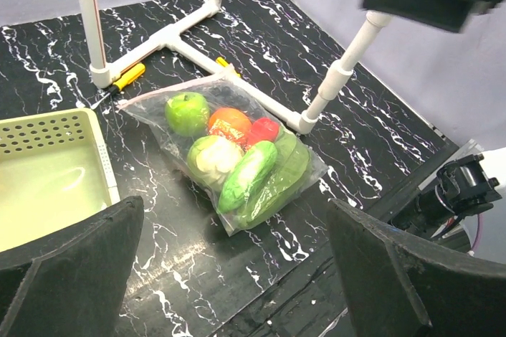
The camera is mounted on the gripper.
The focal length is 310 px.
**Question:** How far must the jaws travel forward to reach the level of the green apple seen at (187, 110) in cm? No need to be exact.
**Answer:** About 32cm.

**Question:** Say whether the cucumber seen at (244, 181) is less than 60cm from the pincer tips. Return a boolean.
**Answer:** True

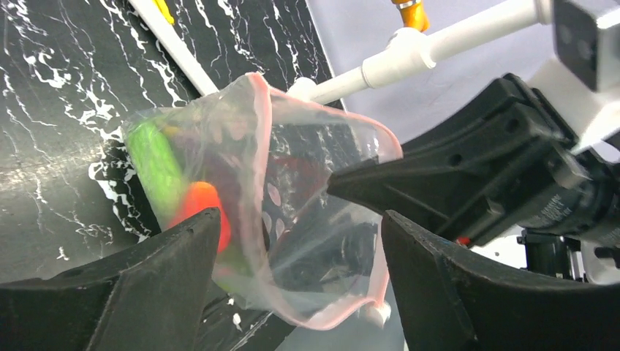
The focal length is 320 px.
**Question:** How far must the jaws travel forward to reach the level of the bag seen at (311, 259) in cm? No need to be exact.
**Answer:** About 2cm.

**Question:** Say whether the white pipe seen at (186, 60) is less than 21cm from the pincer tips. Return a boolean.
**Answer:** False

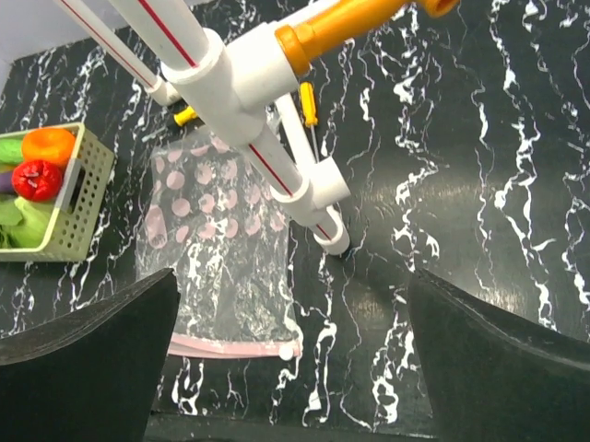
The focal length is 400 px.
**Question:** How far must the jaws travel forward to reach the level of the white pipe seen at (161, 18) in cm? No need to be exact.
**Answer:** About 9cm.

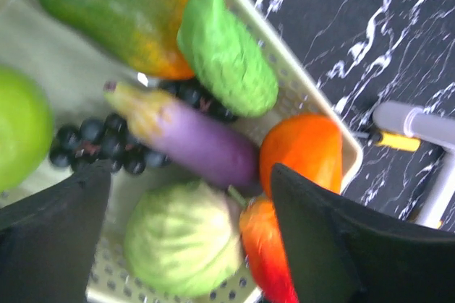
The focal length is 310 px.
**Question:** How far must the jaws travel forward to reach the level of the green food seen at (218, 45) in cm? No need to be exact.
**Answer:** About 6cm.

